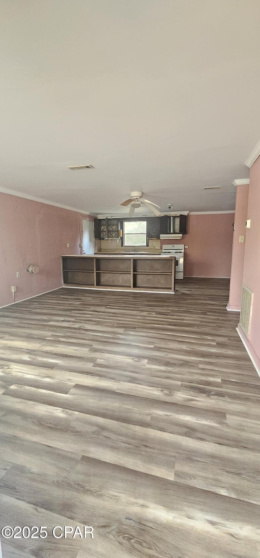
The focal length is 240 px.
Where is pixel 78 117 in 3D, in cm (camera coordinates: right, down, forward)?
(-45, -141, 206)

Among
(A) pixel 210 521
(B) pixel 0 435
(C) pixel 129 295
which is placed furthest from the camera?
(C) pixel 129 295

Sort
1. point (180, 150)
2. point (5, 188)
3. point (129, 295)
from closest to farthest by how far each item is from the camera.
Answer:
point (180, 150) < point (5, 188) < point (129, 295)

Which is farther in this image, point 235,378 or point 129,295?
point 129,295

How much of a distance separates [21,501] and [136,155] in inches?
131

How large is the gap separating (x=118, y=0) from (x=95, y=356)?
8.91 feet

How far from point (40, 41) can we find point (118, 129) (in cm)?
110

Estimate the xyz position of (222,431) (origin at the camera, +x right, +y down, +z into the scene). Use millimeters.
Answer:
(650, 1062, 1646)

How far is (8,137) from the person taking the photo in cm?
245

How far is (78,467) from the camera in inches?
54.3

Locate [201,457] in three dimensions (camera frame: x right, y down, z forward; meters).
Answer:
(0.44, 1.09, 1.44)

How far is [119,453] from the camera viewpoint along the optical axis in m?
1.47

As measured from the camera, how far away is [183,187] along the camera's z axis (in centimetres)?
469

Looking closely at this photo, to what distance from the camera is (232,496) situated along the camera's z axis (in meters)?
1.22

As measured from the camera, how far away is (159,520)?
1110mm

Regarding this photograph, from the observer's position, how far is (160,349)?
114 inches

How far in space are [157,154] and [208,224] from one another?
5661 mm

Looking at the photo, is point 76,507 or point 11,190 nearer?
point 76,507

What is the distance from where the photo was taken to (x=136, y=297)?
556 centimetres

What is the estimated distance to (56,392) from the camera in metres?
2.07

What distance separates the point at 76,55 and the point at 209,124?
1331 millimetres

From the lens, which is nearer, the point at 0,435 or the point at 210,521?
the point at 210,521

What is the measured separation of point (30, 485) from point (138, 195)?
484 cm
